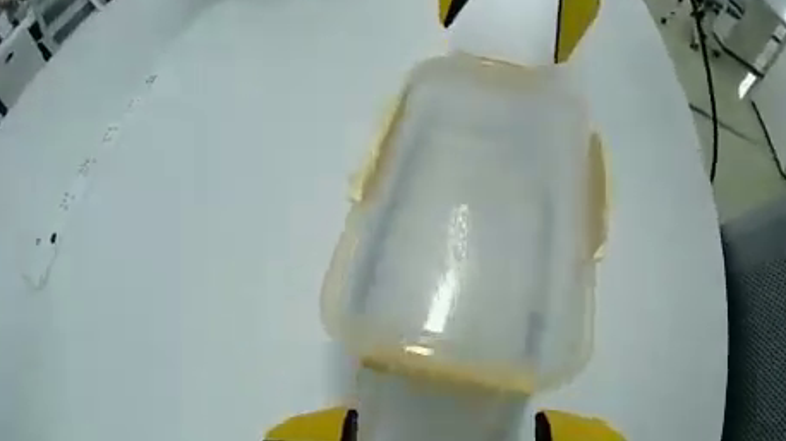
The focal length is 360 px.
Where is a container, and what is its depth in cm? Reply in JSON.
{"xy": [460, 278], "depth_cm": 21.5}
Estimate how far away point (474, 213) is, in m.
0.236
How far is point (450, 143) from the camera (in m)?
0.261
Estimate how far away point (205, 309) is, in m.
0.187
